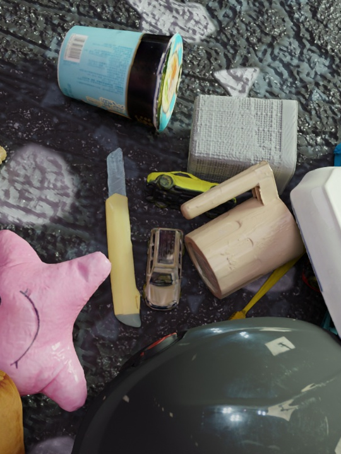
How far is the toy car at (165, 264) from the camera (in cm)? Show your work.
Endpoints: (166, 228), (160, 310)
Actual size ≈ 9.0 cm
Size in the image = √((166 − 160)² + (310 − 228)²) = 82 px
Focal length ≈ 580 px
Distance = focal length × actual size ÷ size in the image = 580 × 9.0 ÷ 82 = 63.7 cm
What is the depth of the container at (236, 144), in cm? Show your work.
Endpoints: (188, 145), (297, 145)
Actual size ≈ 12.4 cm
Size in the image = 297 − 188 = 109 px
Distance = focal length × actual size ÷ size in the image = 580 × 12.4 ÷ 109 = 66.0 cm
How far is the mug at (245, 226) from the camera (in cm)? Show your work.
Endpoints: (189, 257), (286, 204)
Actual size ≈ 11.8 cm
Size in the image = √((286 − 189)² + (257 − 204)²) = 111 px
Distance = focal length × actual size ÷ size in the image = 580 × 11.8 ÷ 111 = 61.7 cm
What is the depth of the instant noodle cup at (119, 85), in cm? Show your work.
Endpoints: (57, 78), (180, 78)
Actual size ≈ 14.0 cm
Size in the image = 180 − 57 = 123 px
Distance = focal length × actual size ÷ size in the image = 580 × 14.0 ÷ 123 = 66.0 cm
